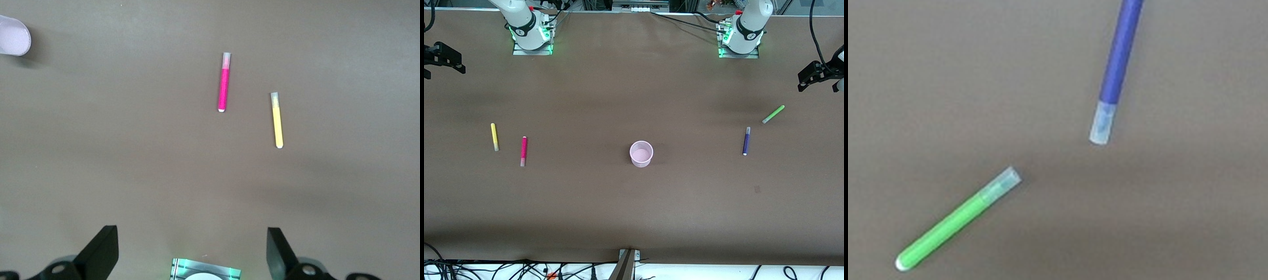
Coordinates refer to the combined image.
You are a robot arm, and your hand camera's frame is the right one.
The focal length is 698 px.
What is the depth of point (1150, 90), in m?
0.587
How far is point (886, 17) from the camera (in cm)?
58.8
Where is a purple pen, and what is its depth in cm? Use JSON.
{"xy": [1120, 65], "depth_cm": 57.8}
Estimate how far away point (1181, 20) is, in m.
0.580
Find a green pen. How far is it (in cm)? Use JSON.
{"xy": [958, 219], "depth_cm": 59.3}
